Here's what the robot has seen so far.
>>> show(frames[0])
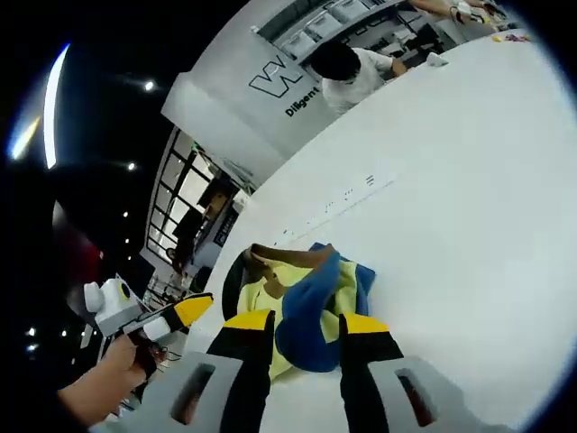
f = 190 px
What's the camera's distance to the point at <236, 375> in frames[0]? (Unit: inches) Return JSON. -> {"result_in": 2.1}
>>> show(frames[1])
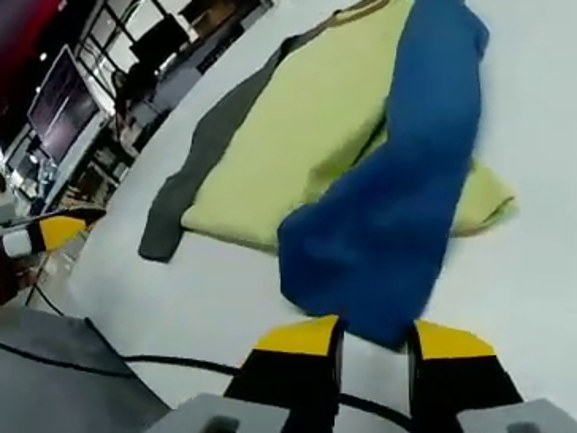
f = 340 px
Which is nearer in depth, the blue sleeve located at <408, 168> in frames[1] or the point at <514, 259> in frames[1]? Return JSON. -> {"result": "point at <514, 259> in frames[1]"}
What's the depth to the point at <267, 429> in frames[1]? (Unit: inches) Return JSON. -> {"result_in": 2.4}
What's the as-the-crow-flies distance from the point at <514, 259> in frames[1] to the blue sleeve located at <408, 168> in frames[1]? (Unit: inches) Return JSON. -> {"result_in": 2.6}
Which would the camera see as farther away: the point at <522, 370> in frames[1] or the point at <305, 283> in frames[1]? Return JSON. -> {"result": "point at <305, 283> in frames[1]"}
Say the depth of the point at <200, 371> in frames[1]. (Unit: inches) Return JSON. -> {"result_in": 7.5}
